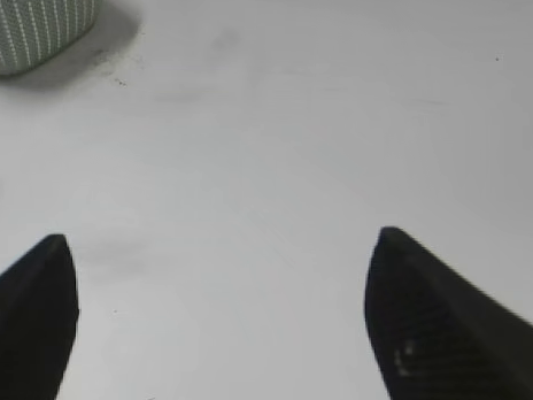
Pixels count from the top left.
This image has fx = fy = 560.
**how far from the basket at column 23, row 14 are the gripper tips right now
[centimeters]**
approximately 32.5cm

